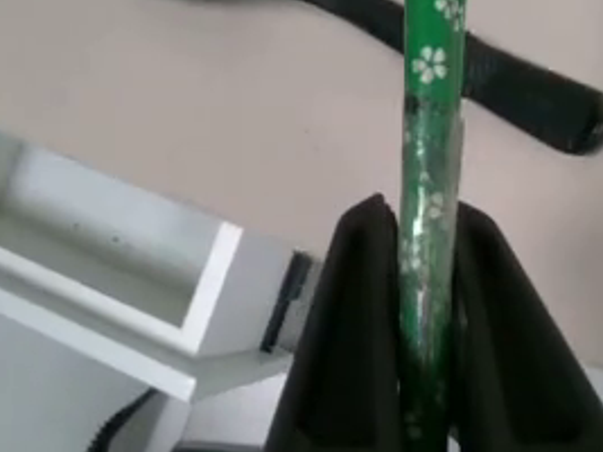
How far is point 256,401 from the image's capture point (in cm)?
79.5

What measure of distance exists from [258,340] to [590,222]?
0.469 metres

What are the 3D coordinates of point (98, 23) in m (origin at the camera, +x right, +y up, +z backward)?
(-0.067, 0.066, -0.248)

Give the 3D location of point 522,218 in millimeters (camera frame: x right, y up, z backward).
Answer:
(63, 2, -204)

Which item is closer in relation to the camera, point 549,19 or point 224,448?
point 549,19

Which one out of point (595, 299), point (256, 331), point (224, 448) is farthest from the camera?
point (224, 448)

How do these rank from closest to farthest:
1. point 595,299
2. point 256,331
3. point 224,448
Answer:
point 595,299 → point 256,331 → point 224,448

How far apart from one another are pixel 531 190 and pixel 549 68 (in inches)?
1.41

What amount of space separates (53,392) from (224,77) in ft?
3.318

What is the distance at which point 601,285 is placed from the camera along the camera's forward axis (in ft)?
0.642

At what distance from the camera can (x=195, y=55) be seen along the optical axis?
9.34 inches

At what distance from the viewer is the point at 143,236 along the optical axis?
27.39 inches

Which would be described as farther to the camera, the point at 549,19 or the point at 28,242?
the point at 28,242

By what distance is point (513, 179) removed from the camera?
0.674ft

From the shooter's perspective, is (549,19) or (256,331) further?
(256,331)

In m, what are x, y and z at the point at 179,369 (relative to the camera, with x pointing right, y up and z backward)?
(-0.082, -0.098, -0.504)

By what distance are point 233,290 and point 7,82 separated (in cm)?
31.5

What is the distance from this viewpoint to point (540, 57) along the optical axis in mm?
207

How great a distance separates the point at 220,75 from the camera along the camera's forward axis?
234 mm

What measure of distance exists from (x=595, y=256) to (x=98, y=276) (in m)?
0.492

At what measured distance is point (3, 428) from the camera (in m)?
1.162

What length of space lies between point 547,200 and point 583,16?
0.054 metres

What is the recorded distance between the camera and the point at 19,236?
674mm
